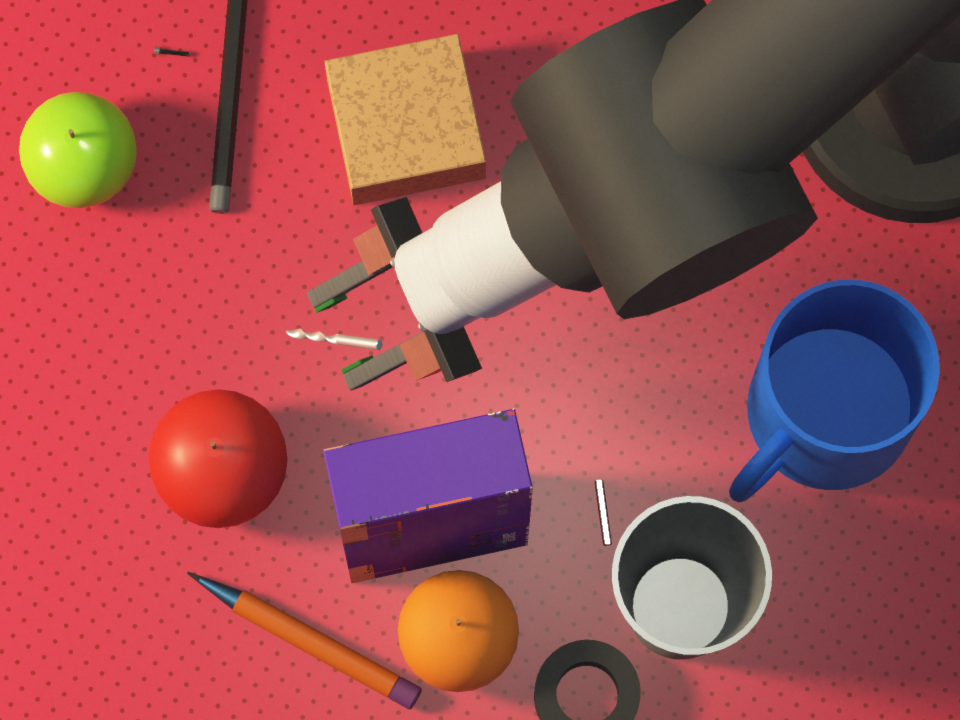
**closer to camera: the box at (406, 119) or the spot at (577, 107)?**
The spot at (577, 107).

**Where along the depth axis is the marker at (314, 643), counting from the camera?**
201 centimeters.

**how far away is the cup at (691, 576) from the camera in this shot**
203 centimeters.

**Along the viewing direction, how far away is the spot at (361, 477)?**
186 centimeters.

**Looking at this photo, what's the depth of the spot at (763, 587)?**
192 centimeters.

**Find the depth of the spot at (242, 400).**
200 centimeters.

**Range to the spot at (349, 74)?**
205 centimeters.

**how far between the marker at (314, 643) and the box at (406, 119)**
28 centimeters.

